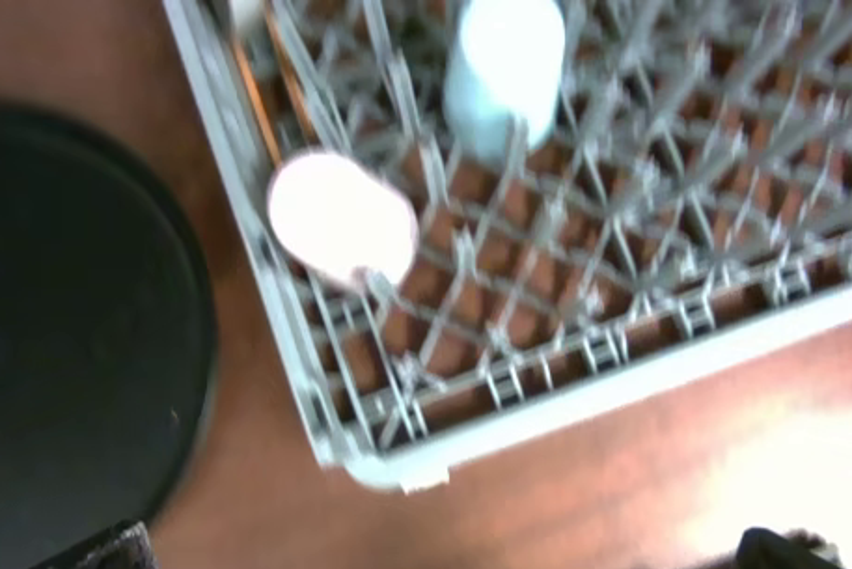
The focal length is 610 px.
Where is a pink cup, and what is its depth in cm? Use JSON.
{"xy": [343, 211], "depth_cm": 32.1}
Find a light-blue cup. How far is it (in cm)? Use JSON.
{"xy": [508, 68], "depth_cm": 31.9}
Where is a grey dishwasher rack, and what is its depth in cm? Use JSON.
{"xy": [392, 439], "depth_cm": 39.9}
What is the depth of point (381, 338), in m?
0.409
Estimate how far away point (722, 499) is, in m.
0.404
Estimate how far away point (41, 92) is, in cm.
44.9
